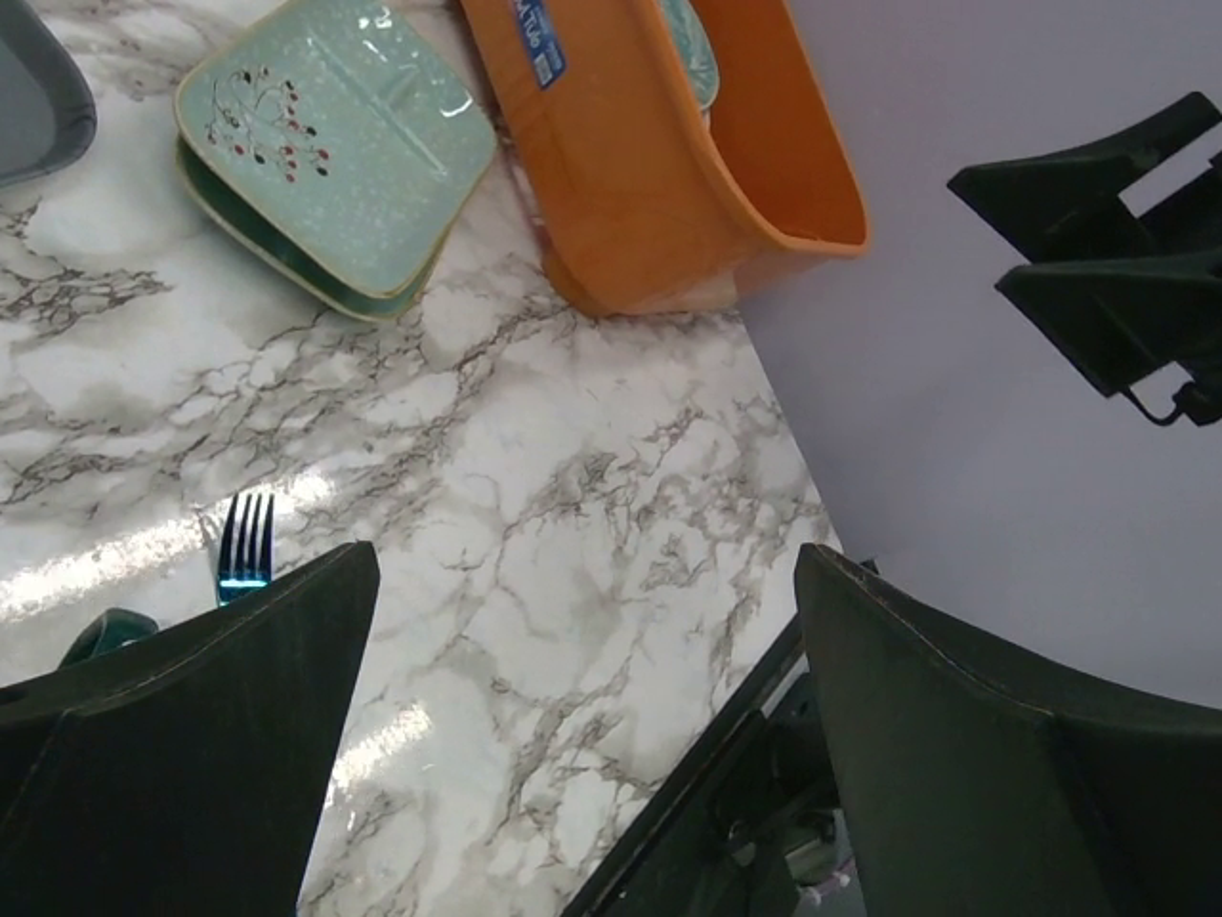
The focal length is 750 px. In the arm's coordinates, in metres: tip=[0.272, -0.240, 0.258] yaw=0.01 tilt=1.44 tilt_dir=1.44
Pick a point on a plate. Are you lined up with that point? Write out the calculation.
Plate: at (329, 115)
Where the gripper would land if lowered straight down: (160, 718)
Offset right in the image ≈ -0.014 m (measured parallel to the ground, though from here the point appears right of the landing spot)
Offset up in the image ≈ 0.320 m
Image right, in the arm's axes = (cos(yaw), sin(yaw)) = (cos(0.01), sin(0.01)) = (1.000, 0.010)
Image up, in the arm's axes = (-sin(yaw), cos(yaw)) = (-0.010, 1.000)
Move = offset right * image right + offset up * image up = -0.014 * (1.000, 0.010) + 0.320 * (-0.010, 1.000) = (-0.017, 0.320) m
Goal = tip + move = (0.272, -0.240) + (-0.017, 0.320) = (0.255, 0.080) m
Distance to move = sqrt((-0.017)^2 + 0.320^2) = 0.320 m
Lined up (within 0.02 m)? 0.320 >= 0.02, so no
